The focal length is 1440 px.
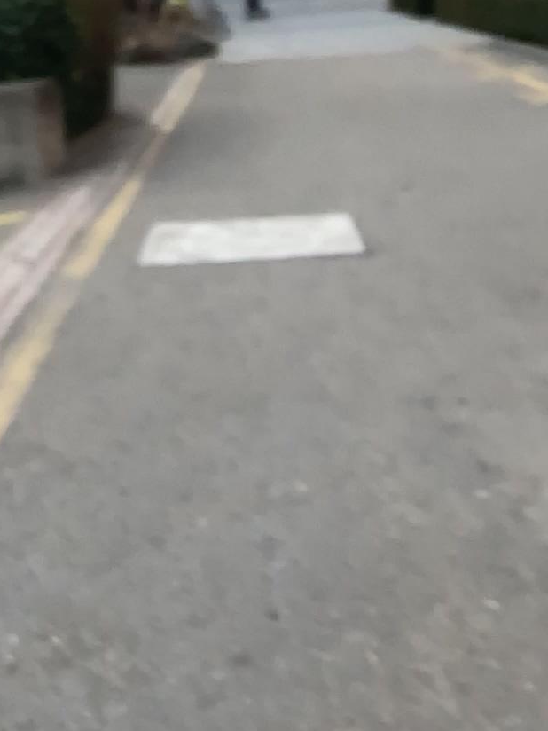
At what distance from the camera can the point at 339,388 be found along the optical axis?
471cm

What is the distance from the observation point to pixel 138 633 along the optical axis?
10.2 ft

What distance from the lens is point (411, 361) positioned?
195 inches

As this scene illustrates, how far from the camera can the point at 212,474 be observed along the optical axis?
4.02 metres

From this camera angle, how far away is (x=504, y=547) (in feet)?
11.2

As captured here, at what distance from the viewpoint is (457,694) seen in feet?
9.11
